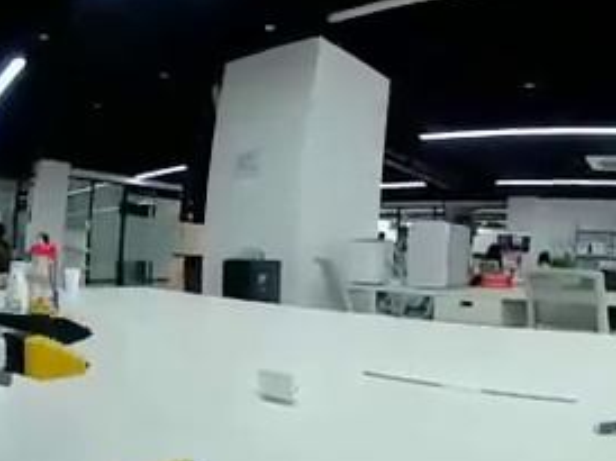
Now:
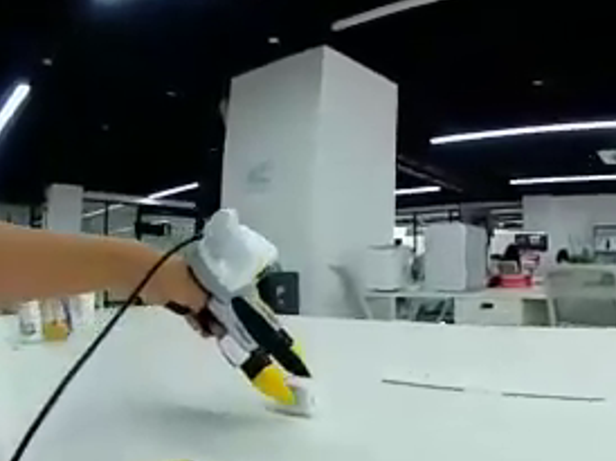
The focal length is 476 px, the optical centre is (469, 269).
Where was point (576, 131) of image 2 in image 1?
[565, 135]
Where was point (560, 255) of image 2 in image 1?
[542, 257]
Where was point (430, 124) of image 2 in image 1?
[420, 120]
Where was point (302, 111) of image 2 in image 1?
[294, 100]
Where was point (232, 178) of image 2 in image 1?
[220, 164]
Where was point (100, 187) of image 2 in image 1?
[87, 165]
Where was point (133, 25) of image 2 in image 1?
[131, 6]
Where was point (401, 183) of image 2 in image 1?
[387, 177]
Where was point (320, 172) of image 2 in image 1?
[308, 162]
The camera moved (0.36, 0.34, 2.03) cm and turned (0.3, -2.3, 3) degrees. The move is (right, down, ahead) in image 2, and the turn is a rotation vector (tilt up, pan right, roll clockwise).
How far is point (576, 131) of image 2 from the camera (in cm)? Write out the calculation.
Same point in image 1: (565, 135)
Lens distortion: too large to triangulate
Depth ~ 512.9 cm
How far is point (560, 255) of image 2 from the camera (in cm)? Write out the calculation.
Same point in image 1: (542, 257)
Lens distortion: small
Corrected for the turn = (542, 257) rotated by (-0.3, 2.3, -3) degrees = (561, 255)
Disparity in x = 561 - 560 = 1 px, too small to triangulate
Depth ~ 545.7 cm
